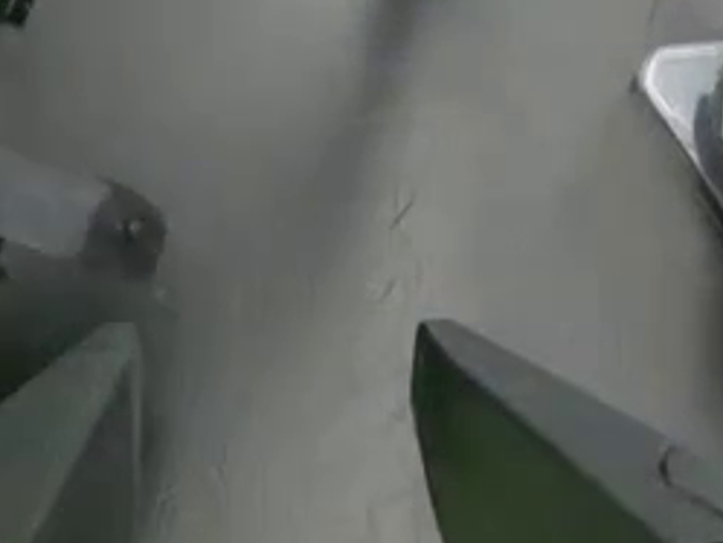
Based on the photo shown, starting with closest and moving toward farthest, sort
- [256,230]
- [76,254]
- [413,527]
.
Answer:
[76,254] → [413,527] → [256,230]

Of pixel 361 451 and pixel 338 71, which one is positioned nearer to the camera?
pixel 361 451

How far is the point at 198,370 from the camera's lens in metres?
0.282

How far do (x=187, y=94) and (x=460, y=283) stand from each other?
13.3 centimetres

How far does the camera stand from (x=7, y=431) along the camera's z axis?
73 millimetres

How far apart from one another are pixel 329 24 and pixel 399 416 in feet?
0.632

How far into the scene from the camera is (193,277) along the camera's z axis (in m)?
0.305

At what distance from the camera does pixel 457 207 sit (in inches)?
13.31

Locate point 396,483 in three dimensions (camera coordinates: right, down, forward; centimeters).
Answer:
(0.8, 5.7, 26.7)

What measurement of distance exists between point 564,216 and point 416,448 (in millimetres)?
109

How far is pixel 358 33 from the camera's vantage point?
1.310 feet

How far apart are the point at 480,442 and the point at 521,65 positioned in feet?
1.058

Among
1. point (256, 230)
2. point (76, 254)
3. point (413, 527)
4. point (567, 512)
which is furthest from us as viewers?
point (256, 230)

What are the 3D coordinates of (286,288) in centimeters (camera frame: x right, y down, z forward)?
(-2.5, 0.5, 30.6)

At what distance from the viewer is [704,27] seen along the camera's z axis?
1.320ft

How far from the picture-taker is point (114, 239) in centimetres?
21.3

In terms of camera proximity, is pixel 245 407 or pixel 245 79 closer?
pixel 245 407

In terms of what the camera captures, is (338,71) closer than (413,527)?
No

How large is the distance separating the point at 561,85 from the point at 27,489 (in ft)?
1.147

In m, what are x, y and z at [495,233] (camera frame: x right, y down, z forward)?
(0.043, -0.013, 0.332)

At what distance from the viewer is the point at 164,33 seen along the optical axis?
0.388m

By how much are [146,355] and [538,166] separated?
160 millimetres

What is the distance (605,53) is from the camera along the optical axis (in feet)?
1.323
